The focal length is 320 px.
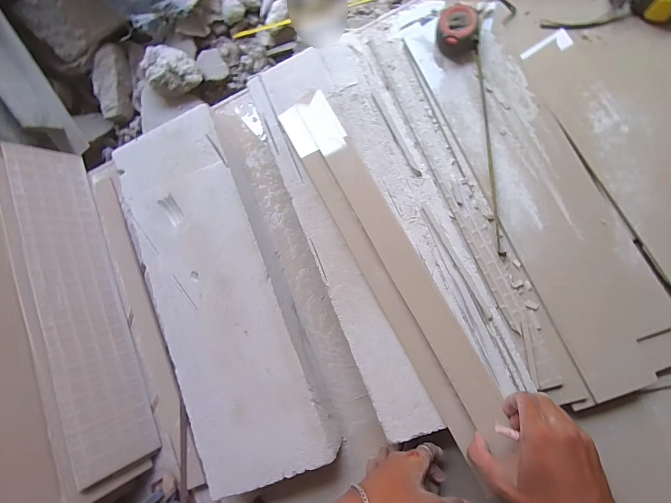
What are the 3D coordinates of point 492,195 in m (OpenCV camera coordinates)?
(0.225, -0.080, 0.461)

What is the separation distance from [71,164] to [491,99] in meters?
0.78

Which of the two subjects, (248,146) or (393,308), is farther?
(248,146)

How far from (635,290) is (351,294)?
37.6 centimetres

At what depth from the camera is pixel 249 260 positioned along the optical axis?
0.50 m

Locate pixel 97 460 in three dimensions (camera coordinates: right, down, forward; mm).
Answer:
(-362, 319, 494)

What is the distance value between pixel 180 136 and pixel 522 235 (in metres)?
0.56

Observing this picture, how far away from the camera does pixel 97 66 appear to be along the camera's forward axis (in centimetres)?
71.6

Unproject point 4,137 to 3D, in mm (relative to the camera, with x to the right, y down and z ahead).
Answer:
(-655, -225, 656)

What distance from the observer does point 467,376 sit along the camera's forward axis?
1.320 feet

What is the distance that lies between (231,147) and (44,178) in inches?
13.72

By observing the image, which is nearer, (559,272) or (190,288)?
(559,272)

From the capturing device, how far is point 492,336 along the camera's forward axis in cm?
41.5

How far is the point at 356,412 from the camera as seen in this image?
506 millimetres

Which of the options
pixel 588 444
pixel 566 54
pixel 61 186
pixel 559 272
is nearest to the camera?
pixel 588 444

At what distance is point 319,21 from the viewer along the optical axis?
2.353ft

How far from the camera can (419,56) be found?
0.51 meters

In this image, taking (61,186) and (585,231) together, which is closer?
(585,231)

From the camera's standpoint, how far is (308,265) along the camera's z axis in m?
0.55

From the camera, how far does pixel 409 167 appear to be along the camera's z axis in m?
0.46

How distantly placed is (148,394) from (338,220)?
0.46 metres

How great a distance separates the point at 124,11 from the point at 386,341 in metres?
0.82

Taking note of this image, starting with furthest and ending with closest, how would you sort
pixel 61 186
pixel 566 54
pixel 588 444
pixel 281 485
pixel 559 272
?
pixel 61 186
pixel 281 485
pixel 566 54
pixel 559 272
pixel 588 444
